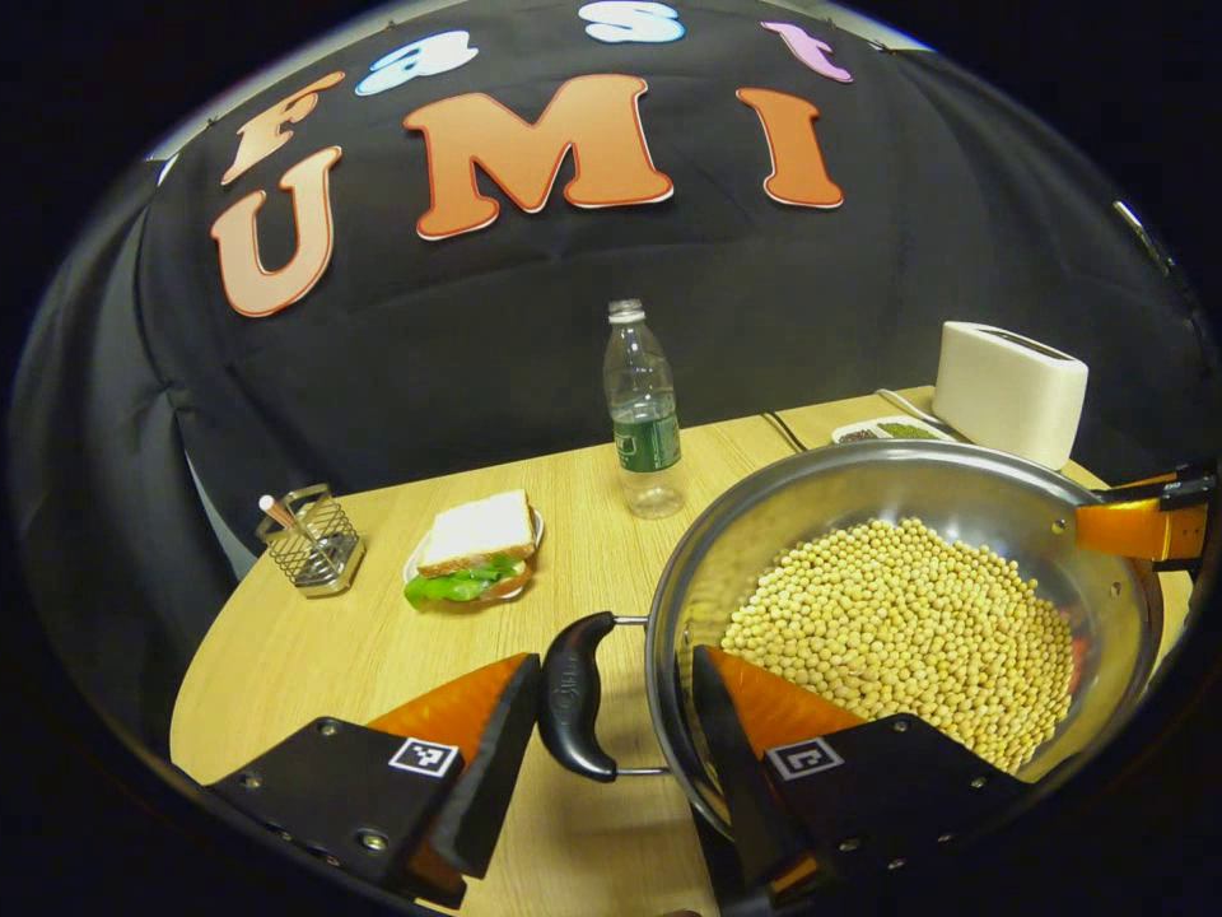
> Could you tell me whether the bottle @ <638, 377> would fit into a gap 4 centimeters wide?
No
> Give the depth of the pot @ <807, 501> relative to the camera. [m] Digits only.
0.216
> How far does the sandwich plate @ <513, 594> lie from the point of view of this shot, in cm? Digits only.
31.8
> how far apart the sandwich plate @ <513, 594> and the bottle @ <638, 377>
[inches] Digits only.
9.0
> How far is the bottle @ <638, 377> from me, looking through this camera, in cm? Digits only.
31.9
